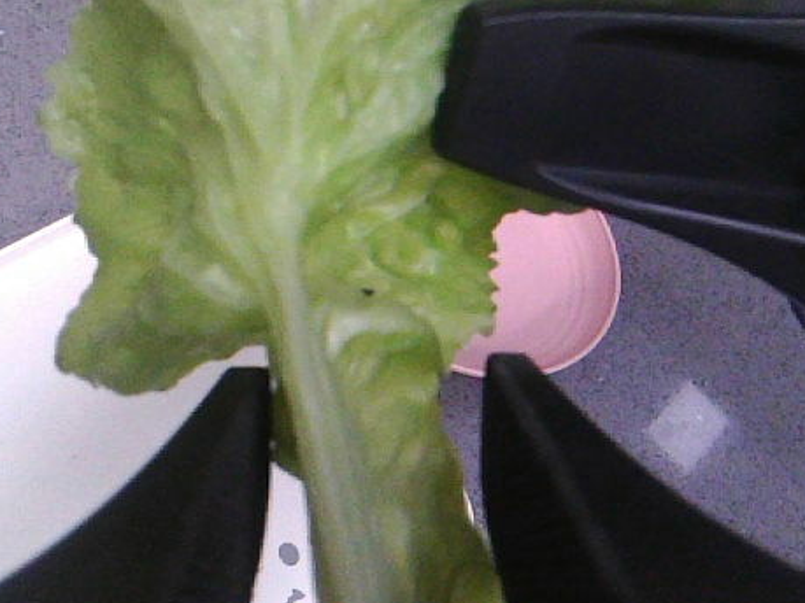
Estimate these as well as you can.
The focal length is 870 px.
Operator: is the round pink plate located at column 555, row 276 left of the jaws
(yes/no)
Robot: No.
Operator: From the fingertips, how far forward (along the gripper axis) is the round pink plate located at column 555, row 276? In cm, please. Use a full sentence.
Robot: The gripper's remaining advance to be level with the round pink plate located at column 555, row 276 is 38.9 cm.
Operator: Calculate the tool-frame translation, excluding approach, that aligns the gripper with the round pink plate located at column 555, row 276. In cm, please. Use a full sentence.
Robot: Aligning the claw with the round pink plate located at column 555, row 276 in the gripper's frame takes 12.1 cm to the right and 17.4 cm down.
